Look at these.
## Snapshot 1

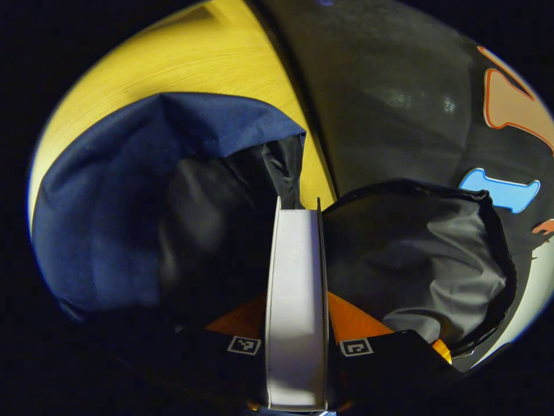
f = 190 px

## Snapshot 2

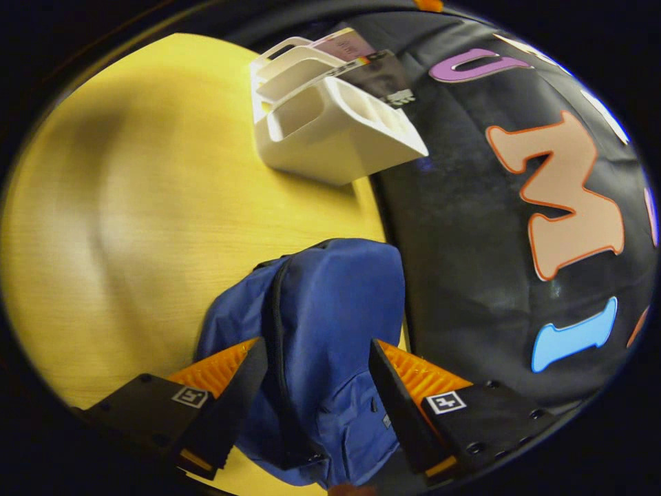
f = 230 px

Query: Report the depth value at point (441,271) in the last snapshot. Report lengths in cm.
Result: About 44.9 cm.
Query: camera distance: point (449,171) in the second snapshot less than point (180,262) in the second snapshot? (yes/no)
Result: No
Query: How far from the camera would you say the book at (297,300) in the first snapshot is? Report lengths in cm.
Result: Somewhere near 10.3 cm.
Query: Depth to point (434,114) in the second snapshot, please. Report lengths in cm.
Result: The depth is 39.6 cm.
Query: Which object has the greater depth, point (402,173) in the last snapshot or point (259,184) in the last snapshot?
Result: Looks like point (402,173) in the last snapshot.
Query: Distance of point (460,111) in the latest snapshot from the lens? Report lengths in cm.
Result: Looks like 35.2 cm.
